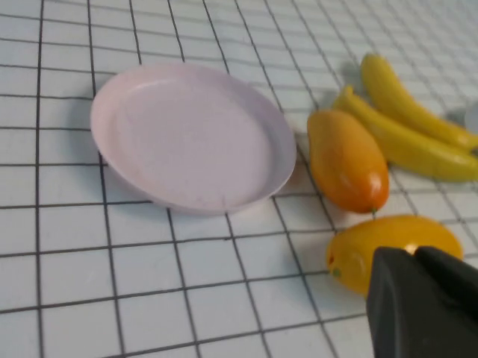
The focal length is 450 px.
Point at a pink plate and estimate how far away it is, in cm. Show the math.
Location: (190, 134)
Edges: (89, 118), (295, 159)
Size in the image = √((295 - 89)² + (159 - 118)²) = 210 px
Physical size ≈ 17.6 cm
Distance = focal length × physical size / size in the image = 450 × 17.6 / 210 = 37.7 cm
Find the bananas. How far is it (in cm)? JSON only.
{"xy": [403, 142], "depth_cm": 43.3}
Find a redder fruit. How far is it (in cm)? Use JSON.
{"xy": [347, 159], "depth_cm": 36.5}
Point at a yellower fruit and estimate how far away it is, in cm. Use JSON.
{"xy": [388, 242], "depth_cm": 31.8}
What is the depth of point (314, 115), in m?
0.420
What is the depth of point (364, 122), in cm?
44.2
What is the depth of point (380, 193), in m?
0.358
